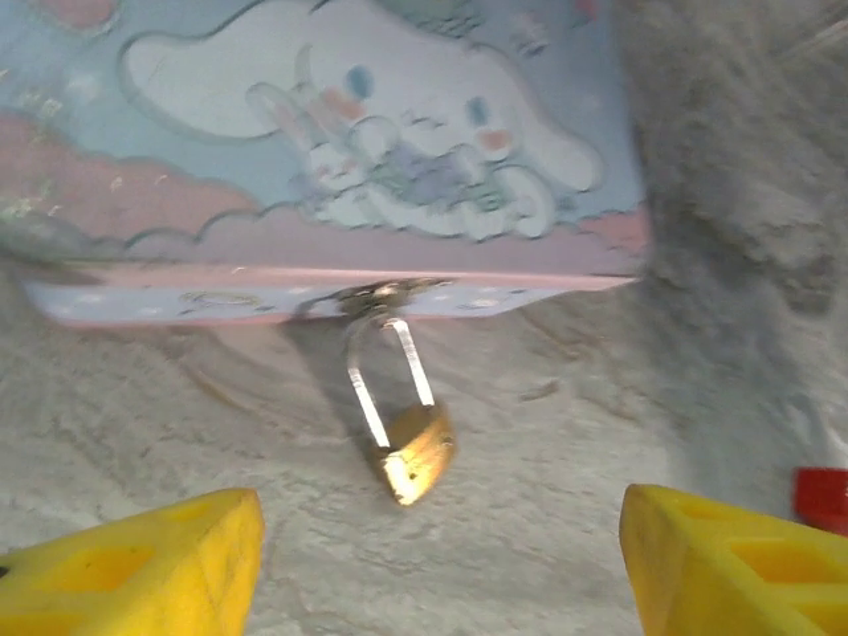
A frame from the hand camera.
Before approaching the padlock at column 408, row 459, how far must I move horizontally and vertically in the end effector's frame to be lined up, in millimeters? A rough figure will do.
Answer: 9 millimetres to the left, 43 millimetres down
